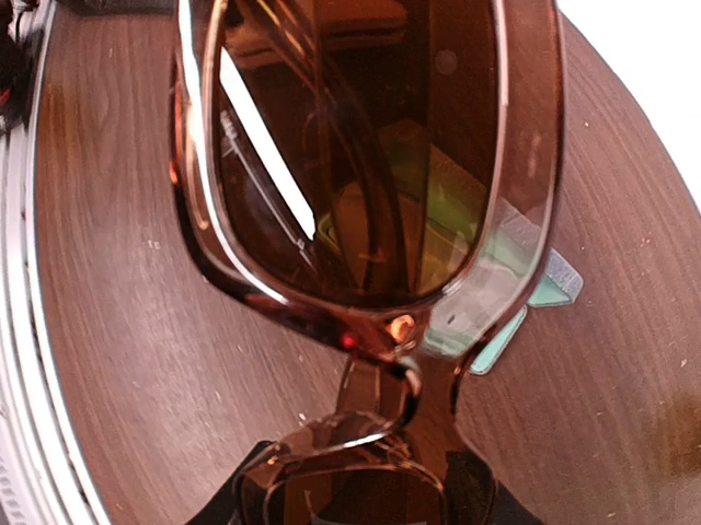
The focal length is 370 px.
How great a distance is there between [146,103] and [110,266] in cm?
16.3

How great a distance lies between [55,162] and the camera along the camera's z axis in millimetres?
274

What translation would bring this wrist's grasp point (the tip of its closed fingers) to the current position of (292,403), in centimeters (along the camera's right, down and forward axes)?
(-4.5, 4.4, 14.9)

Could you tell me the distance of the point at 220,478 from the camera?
0.220 metres

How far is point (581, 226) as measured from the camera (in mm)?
300

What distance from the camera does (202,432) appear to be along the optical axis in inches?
8.98

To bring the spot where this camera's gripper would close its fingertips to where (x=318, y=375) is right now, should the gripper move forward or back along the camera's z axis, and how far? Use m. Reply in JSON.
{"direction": "forward", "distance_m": 0.156}

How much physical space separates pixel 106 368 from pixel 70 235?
4.78 inches

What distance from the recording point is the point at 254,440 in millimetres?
230

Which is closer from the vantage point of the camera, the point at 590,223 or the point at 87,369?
the point at 87,369

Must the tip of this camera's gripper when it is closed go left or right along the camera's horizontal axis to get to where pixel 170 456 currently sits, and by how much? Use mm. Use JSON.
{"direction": "left", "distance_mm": 136}

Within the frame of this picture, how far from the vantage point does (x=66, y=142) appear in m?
0.281

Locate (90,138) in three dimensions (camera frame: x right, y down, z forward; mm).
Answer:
(-258, -118, 284)

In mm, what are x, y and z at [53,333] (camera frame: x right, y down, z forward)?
(-251, 61, 233)

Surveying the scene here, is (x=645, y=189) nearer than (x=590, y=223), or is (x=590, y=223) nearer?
(x=590, y=223)

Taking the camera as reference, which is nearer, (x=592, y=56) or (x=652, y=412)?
(x=652, y=412)

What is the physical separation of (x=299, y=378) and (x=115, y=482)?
6.87 inches

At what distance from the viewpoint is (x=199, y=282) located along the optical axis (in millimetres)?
257

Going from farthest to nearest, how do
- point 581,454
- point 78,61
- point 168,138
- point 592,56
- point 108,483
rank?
point 592,56
point 78,61
point 168,138
point 581,454
point 108,483

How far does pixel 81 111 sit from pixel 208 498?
38.1 cm

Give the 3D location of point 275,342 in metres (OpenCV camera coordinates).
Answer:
(-0.056, 0.058, 0.251)

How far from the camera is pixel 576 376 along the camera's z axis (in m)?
0.261

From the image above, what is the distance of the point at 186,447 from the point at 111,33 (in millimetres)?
460

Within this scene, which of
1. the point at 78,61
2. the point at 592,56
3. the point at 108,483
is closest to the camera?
the point at 108,483

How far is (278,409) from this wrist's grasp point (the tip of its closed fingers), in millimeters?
164

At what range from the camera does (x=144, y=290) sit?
252 mm

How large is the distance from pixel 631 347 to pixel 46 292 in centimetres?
52.4
